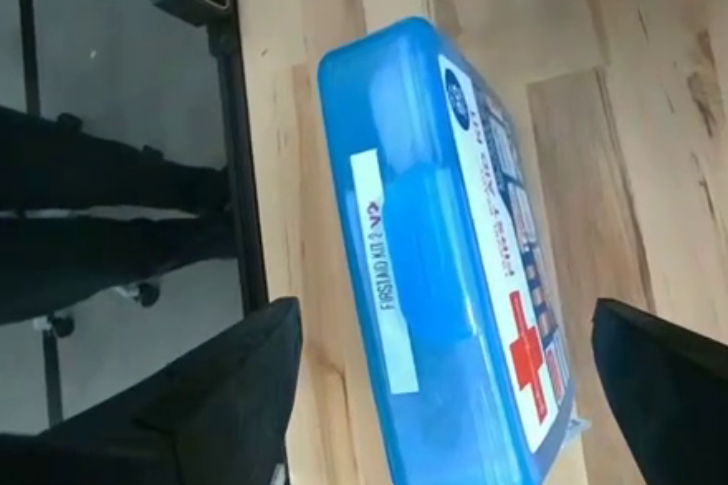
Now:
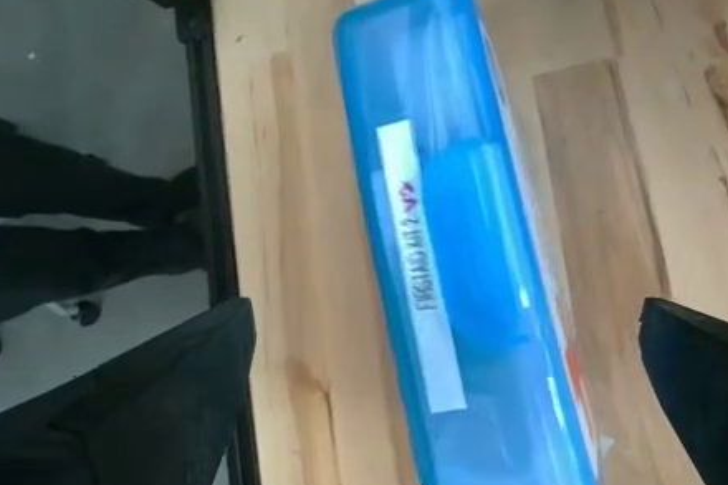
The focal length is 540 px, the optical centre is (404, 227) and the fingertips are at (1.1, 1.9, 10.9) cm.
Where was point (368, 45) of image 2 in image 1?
[343, 83]
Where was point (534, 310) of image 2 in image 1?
[477, 310]
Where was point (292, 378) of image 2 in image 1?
[312, 359]
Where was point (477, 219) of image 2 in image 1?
[429, 233]
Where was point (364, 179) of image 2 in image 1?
[341, 199]
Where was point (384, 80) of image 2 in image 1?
[356, 113]
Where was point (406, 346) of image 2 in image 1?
[373, 339]
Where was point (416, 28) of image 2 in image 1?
[383, 69]
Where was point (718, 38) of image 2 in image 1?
[701, 47]
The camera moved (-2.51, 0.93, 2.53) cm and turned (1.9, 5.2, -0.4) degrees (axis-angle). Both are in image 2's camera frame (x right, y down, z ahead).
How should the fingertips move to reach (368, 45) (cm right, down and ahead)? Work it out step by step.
Same point in image 1: (343, 83)
Lens distortion: small
Without the rotation = (343, 83) rotated by (-1.9, -5.2, 0.4) degrees = (294, 100)
Parallax in x = 294 - 368 = -74 px
Pixels from centre = 294 - 404 = -110 px
Depth = (focal length * move right - pixels from centre * move ahead) / parallax = (540 * (-2.51) - (-110) * 2.53) / (-74) = (-1355.4 - (-278.3)) / (-74) = -1077.1 / (-74) = 14.6 cm
Right of the camera = (x - centre x) * depth / focal length = (368 - 404) * 14.6 / 540 = -1.0 cm
Down from the camera = (y - centre y) * depth / focal length = (45 - 227) * 14.6 / 540 = -4.9 cm
Offset = (right, down, depth) - fingertips = (-1.0, -4.9, 14.6) - (1.1, 1.9, 10.9) = (-2.1, -6.8, 3.7) cm
Would closing now pinch that exact spot? no
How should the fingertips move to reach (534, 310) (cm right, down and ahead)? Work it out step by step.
Same point in image 1: (477, 310)
Lens distortion: small
Without the rotation = (477, 310) rotated by (-1.9, -5.2, 0.4) degrees = (427, 328)
Parallax in x = 427 - 534 = -107 px
Pixels from centre = 427 - 404 = 23 px
Depth = (focal length * move right - pixels from centre * move ahead) / parallax = (540 * (-2.51) - 23 * 2.53) / (-107) = (-1355.4 - 58.19) / (-107) = -1413.59 / (-107) = 13.2 cm
Right of the camera = (x - centre x) * depth / focal length = (534 - 404) * 13.2 / 540 = 3.2 cm
Down from the camera = (y - centre y) * depth / focal length = (310 - 227) * 13.2 / 540 = 2.0 cm
Offset = (right, down, depth) - fingertips = (3.2, 2.0, 13.2) - (1.1, 1.9, 10.9) = (2.1, 0.1, 2.3) cm
Would closing now pinch that exact spot? no
